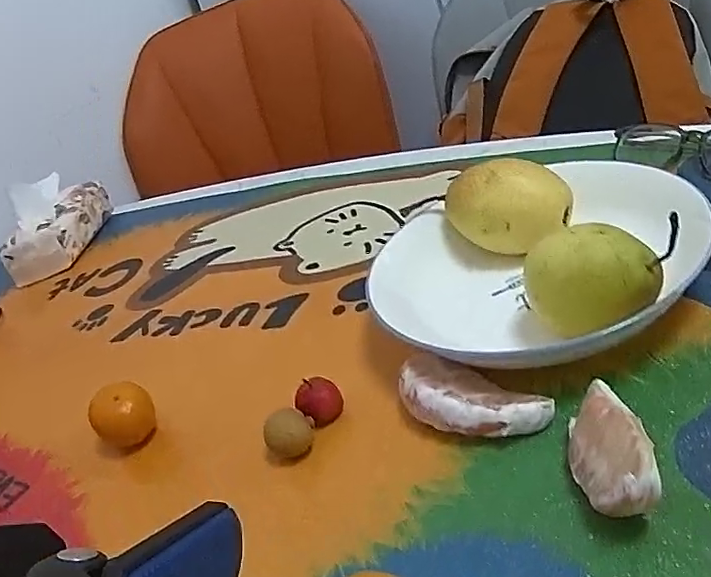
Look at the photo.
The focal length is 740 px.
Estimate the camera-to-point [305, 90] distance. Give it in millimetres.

approximately 1271 mm

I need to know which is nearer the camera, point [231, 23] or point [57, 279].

point [57, 279]

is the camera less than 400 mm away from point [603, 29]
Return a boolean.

false

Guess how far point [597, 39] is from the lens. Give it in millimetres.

approximately 837 mm

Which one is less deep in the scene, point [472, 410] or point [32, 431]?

point [472, 410]

